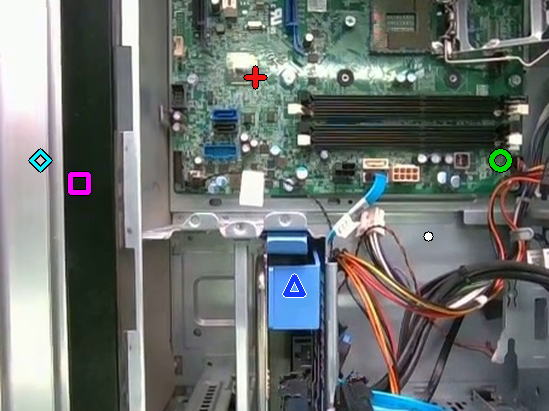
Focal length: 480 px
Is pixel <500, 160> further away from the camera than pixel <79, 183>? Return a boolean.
True
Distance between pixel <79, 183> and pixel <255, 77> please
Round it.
19 centimetres
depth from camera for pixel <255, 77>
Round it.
34 centimetres
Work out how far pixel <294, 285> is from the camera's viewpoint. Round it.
19 centimetres
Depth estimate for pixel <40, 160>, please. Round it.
36 centimetres
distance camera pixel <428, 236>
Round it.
35 centimetres
